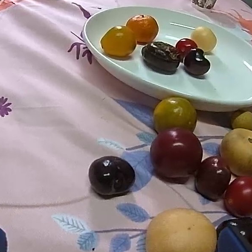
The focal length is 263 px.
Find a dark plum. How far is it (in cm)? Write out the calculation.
Pixel: (112, 176)
Endpoints: (89, 181), (134, 171)
Apparent span = √((134 − 89)² + (181 − 171)²) = 46 px
Actual span ≈ 3.3 cm
Distance from the camera = focal length × actual span ÷ apparent span = 263 × 3.3 ÷ 46 = 18.9 cm
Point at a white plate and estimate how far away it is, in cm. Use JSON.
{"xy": [243, 82], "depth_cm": 30.9}
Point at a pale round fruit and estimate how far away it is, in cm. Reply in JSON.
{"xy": [180, 241], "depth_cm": 14.3}
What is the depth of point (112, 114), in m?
0.246
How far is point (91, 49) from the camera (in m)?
0.260
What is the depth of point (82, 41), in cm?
32.3
